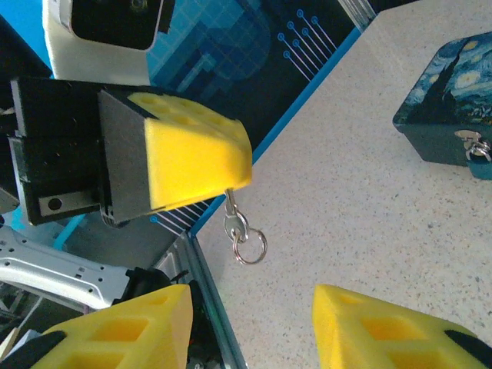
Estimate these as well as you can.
Prompt: With the gripper fixed, is moving the padlock located at x=474, y=147 to the right what it would take to align them? (Y/N)
Response: N.

Prompt: Say left or right: where is the dark-blue painted tin located at x=450, y=96 relative to the gripper in the picture?
Response: Right.

Prompt: If the gripper were moved 14 cm forward, would its fingertips stop short of the padlock located at x=474, y=147? (Y/N)
Response: Y.

Prompt: Hey, if I nudge the gripper 30 cm forward, are the fingertips going to end up short of the dark-blue painted tin located at x=450, y=96? (Y/N)
Response: N.

